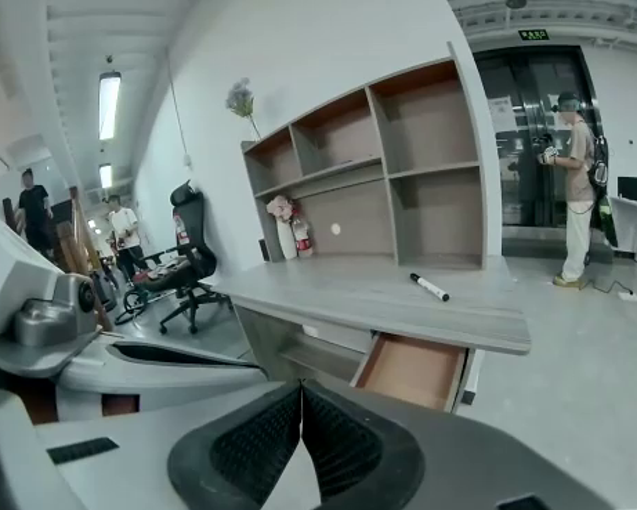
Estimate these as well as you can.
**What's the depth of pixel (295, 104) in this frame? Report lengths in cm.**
82.3 centimeters.

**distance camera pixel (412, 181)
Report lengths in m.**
0.660 meters.

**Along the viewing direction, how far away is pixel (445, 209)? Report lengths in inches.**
24.5 inches.

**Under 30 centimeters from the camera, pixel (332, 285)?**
No.

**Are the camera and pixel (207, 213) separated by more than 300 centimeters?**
No.

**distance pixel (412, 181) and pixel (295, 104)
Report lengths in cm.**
60.6 centimeters.

